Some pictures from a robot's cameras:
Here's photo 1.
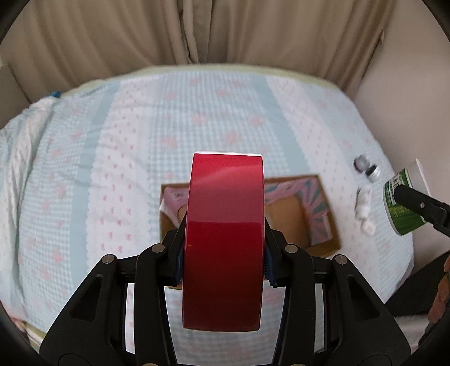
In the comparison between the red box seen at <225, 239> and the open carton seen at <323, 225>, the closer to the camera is the red box.
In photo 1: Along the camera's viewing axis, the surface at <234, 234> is 8 centimetres out.
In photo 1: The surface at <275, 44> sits 60 centimetres from the camera.
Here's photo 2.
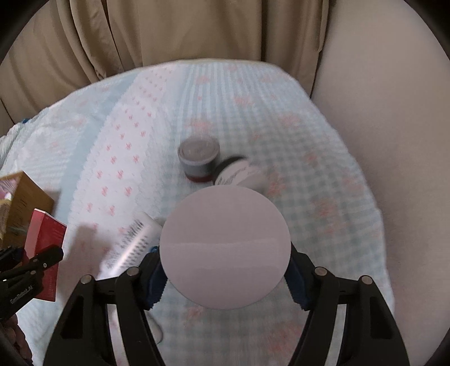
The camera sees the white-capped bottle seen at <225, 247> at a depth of 8 centimetres.
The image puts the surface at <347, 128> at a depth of 42 centimetres.
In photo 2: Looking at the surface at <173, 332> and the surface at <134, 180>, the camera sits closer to the surface at <173, 332>.
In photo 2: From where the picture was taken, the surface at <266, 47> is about 52 centimetres away.
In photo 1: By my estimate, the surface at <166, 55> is 63 centimetres from the camera.
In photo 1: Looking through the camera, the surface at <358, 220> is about 38 centimetres away.
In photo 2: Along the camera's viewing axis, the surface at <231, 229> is 9 centimetres out.
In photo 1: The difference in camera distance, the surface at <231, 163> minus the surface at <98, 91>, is -43 centimetres.
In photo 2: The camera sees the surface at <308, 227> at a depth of 19 centimetres.
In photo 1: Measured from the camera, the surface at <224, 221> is 9 centimetres away.
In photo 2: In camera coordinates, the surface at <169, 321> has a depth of 13 centimetres.
